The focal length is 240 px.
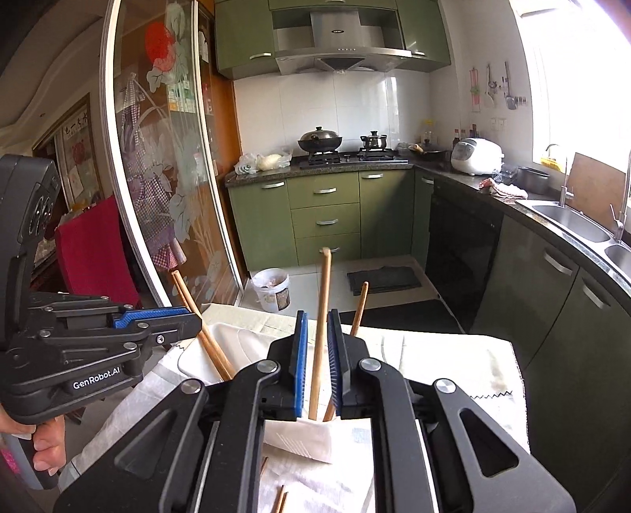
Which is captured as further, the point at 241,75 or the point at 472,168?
the point at 241,75

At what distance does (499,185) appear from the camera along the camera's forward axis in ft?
2.524

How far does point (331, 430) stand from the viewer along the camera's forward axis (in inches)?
5.11

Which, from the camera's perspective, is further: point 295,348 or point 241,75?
point 241,75

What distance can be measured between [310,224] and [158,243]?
3.484 feet

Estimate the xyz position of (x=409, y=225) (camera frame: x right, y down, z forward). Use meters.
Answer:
(0.691, -0.233, 1.692)

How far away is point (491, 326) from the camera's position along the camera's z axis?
83.2 centimetres

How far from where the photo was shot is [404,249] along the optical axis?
1798 millimetres

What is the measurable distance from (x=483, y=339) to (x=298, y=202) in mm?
1417

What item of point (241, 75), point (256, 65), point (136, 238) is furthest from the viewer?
point (241, 75)

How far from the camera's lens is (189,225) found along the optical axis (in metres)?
1.045

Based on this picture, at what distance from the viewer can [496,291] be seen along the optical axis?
80.0cm

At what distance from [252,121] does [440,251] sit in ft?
5.700

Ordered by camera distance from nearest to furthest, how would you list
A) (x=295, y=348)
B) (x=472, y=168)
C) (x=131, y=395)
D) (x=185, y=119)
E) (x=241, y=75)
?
(x=295, y=348) < (x=131, y=395) < (x=185, y=119) < (x=472, y=168) < (x=241, y=75)

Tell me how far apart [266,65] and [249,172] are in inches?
33.77

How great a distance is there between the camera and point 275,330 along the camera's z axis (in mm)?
414

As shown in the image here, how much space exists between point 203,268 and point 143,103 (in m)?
0.853

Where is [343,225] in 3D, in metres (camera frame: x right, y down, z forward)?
(0.198, -0.214, 1.686)

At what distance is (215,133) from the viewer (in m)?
1.381

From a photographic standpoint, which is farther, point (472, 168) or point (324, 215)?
point (324, 215)

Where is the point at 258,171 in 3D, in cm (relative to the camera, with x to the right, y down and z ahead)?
(-40.4, -60.6, 164.4)

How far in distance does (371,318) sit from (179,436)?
1.416 m

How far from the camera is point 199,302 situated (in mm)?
1069
